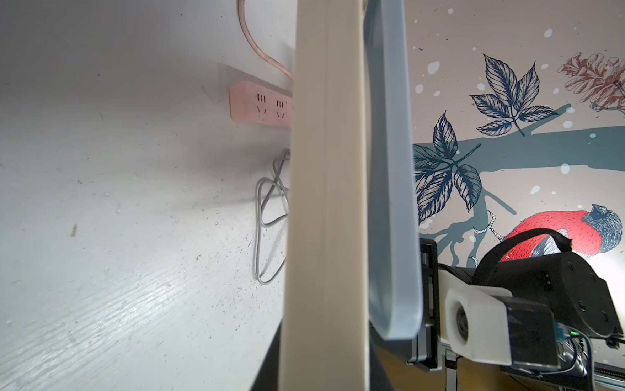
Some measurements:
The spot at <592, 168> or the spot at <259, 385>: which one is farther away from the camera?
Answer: spot at <592, 168>
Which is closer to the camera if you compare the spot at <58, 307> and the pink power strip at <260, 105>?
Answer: spot at <58, 307>
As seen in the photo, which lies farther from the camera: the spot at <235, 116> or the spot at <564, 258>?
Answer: spot at <235, 116>
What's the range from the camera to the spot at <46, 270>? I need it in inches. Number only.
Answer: 6.3
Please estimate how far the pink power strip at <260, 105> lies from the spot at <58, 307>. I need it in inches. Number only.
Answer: 9.8
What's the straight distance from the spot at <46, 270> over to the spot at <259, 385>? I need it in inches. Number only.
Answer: 7.3
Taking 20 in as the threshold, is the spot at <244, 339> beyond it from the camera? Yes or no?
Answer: No
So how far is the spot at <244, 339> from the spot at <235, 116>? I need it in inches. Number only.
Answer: 11.0
